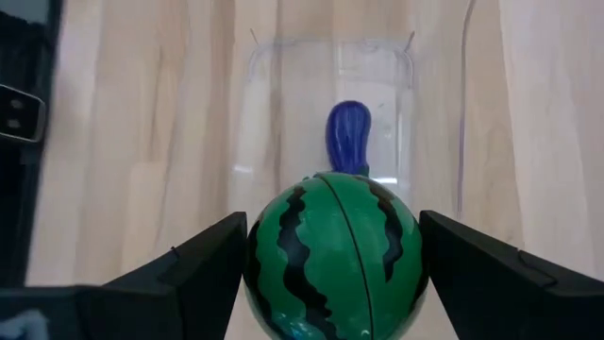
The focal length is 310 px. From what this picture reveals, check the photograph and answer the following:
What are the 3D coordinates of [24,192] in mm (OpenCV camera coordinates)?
(-225, 18, 251)

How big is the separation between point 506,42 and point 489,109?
0.051m

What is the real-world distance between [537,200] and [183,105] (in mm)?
262

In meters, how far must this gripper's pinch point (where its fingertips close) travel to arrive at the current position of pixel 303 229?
0.030

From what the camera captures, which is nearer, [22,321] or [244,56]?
[22,321]

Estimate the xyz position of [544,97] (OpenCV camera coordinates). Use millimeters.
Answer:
(167, -50, 210)

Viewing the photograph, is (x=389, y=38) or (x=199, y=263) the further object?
(x=389, y=38)

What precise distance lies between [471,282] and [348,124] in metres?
0.134

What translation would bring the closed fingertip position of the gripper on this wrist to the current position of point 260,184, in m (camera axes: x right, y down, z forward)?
(-0.039, -0.008, 0.118)

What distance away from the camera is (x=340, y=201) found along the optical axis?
87 millimetres

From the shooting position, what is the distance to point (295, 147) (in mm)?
227

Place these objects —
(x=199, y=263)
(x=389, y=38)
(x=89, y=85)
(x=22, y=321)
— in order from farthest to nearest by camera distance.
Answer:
(x=89, y=85) > (x=389, y=38) > (x=199, y=263) > (x=22, y=321)

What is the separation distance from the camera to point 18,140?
0.804 feet

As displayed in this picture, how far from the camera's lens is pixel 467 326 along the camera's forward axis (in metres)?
0.080

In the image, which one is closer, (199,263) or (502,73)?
(199,263)

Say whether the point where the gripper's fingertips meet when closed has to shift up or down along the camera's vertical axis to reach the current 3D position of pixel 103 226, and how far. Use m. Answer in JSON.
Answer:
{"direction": "down", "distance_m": 0.025}

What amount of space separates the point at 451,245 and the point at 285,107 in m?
0.170

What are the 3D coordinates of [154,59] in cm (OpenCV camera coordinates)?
(-11.8, -9.0, 25.1)

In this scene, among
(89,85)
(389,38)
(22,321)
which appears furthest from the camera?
(89,85)

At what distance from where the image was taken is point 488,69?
217 millimetres

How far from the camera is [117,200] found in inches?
9.46

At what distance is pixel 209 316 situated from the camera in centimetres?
7.4

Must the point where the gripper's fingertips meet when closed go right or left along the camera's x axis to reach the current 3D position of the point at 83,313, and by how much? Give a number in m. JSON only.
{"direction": "left", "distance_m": 0.037}

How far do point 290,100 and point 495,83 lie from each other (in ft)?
0.478

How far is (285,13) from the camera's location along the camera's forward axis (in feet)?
0.793

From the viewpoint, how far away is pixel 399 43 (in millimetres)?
227

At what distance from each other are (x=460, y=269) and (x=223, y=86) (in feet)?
0.689
